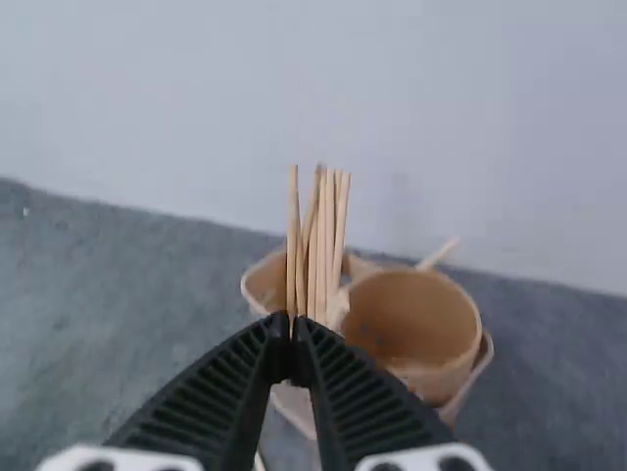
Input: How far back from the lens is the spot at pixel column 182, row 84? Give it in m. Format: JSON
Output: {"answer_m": 0.470}
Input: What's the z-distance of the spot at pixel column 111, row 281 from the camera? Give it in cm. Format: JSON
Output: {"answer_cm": 52.1}
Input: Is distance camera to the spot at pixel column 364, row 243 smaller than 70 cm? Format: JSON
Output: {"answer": true}
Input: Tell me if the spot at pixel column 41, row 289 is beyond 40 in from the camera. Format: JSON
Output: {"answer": false}
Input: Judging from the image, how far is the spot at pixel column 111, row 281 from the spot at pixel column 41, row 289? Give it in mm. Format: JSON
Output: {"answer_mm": 77}
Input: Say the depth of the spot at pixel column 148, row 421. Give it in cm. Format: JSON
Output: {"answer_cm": 8.2}
